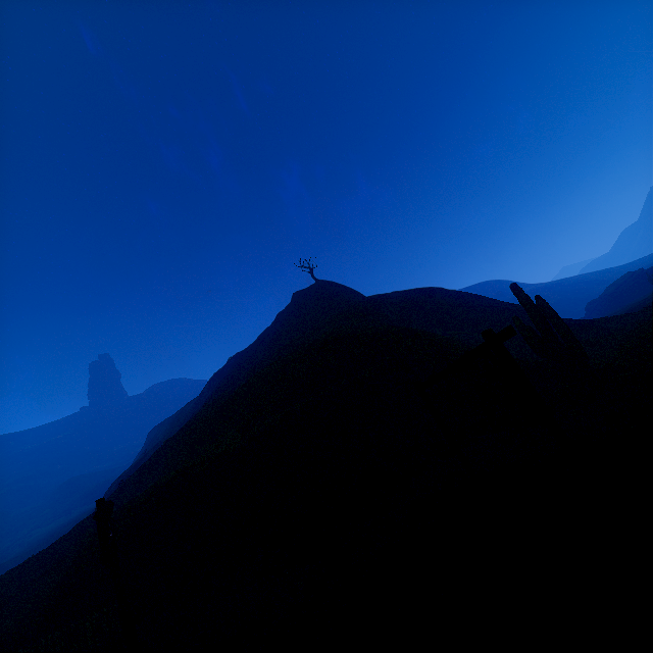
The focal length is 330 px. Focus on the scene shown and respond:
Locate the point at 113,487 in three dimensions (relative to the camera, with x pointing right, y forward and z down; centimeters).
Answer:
(-2682, 4116, 2026)

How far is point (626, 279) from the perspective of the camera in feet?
217

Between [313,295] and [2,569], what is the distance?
6775cm

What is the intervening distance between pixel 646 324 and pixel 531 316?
8616mm

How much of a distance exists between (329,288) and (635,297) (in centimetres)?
6375

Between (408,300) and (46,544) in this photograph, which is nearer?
(408,300)

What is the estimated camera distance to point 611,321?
908 inches

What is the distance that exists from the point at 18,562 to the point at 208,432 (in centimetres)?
6464

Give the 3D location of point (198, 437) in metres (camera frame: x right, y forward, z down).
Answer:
(-7.22, 18.41, 6.24)

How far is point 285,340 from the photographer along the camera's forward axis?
33.5 m

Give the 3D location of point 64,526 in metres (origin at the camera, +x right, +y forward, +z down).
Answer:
(-50.45, 62.94, 38.65)

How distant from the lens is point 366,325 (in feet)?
65.6

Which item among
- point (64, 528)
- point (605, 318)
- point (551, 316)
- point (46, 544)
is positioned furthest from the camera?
point (64, 528)

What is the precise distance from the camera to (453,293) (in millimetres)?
32594

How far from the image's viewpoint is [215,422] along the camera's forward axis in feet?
60.3

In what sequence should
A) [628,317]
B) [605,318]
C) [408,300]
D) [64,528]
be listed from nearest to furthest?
[628,317], [605,318], [408,300], [64,528]

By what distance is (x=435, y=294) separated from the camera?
32.4 metres

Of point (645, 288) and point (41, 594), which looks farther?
point (645, 288)

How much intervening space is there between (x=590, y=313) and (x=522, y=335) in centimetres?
7821

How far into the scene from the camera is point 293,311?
4100 cm

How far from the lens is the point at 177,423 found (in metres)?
52.5

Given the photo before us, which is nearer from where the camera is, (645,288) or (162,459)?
(162,459)

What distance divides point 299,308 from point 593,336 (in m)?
28.6
